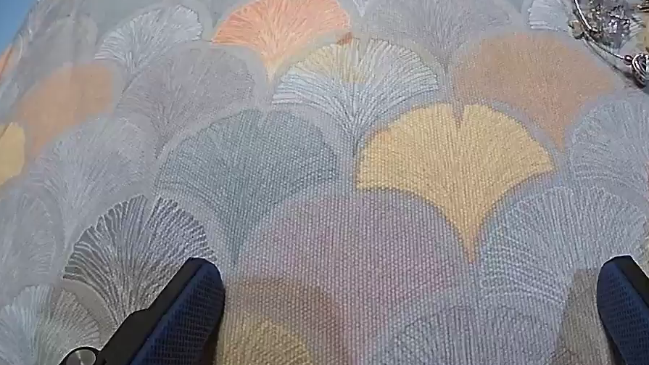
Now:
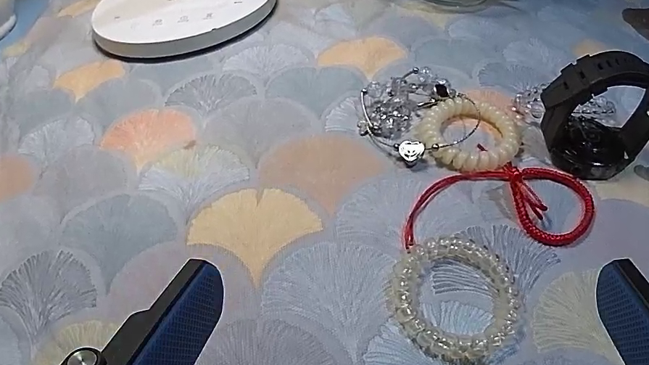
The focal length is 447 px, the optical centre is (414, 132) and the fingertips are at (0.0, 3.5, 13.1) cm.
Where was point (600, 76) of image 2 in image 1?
out of view
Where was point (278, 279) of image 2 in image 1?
[500, 242]
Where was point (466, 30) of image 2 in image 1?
out of view
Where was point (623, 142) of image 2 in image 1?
out of view
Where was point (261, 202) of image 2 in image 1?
[462, 123]
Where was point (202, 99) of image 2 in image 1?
out of view
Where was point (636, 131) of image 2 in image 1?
out of view
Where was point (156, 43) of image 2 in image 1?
out of view
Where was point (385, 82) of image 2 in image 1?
out of view
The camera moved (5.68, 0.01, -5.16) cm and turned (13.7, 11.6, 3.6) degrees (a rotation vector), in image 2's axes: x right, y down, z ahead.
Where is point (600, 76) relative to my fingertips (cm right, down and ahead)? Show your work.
In image 1: out of view, so can't triangulate
Estimated depth ≈ 20.5 cm
Right of the camera ≈ 9.2 cm
Down from the camera ≈ -2.7 cm
Offset = (right, down, depth) - fingertips = (9.2, -2.7, 20.5) - (0.0, 3.5, 13.1) = (9.2, -6.2, 7.4) cm
Between the fingers? no
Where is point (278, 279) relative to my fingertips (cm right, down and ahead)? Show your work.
In image 1: (500, 242)
Lens distortion: too large to triangulate
Estimated depth ≈ 16.4 cm
Right of the camera ≈ -5.4 cm
Down from the camera ≈ 5.8 cm
Offset = (right, down, depth) - fingertips = (-5.4, 5.8, 16.4) - (0.0, 3.5, 13.1) = (-5.4, 2.3, 3.3) cm
Between the fingers? no
